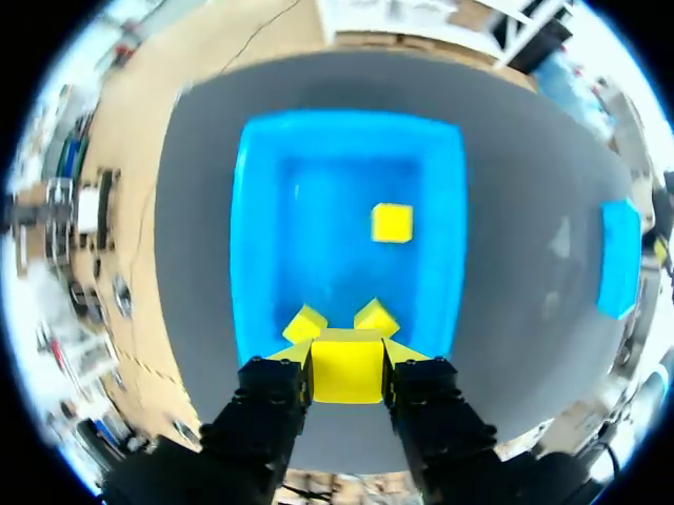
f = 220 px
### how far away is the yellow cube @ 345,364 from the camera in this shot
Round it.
The yellow cube @ 345,364 appears at a camera distance of 10 cm.

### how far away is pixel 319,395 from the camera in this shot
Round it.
Pixel 319,395 appears at a camera distance of 10 cm.

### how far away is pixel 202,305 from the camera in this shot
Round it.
Pixel 202,305 appears at a camera distance of 22 cm.

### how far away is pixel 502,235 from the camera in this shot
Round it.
Pixel 502,235 appears at a camera distance of 21 cm.

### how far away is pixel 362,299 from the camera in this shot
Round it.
Pixel 362,299 appears at a camera distance of 22 cm.

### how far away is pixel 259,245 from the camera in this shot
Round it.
Pixel 259,245 appears at a camera distance of 18 cm.

